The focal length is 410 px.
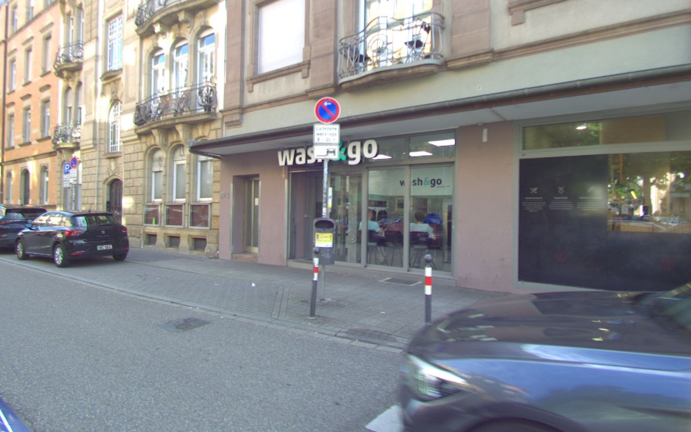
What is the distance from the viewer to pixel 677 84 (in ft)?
18.0

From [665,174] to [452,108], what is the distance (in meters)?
8.32

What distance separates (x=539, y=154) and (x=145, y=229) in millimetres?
12810

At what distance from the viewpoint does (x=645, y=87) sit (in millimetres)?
5556

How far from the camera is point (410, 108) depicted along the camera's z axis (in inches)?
281

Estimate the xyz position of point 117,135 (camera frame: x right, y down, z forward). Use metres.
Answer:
(-9.54, -3.27, 16.42)

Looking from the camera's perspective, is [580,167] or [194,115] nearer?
[580,167]

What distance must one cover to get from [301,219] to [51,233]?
6579mm

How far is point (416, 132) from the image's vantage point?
27.3 feet

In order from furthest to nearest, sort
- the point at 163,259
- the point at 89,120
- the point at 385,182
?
the point at 89,120 > the point at 385,182 > the point at 163,259

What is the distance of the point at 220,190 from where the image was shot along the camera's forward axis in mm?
11894

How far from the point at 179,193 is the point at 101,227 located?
152 inches

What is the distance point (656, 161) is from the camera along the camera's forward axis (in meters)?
11.6

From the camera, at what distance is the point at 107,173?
16.5 meters

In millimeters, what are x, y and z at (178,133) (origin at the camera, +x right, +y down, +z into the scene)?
(-5445, -2616, 12925)

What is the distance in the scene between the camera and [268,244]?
10.7m

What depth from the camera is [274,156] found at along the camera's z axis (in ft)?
34.8

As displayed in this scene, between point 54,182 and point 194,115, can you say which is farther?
point 54,182

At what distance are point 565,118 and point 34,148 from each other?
82.8ft

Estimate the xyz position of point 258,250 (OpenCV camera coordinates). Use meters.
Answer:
(-2.51, 0.95, 11.61)

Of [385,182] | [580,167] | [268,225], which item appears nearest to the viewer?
[580,167]

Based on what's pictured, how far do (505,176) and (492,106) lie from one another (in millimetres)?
1349
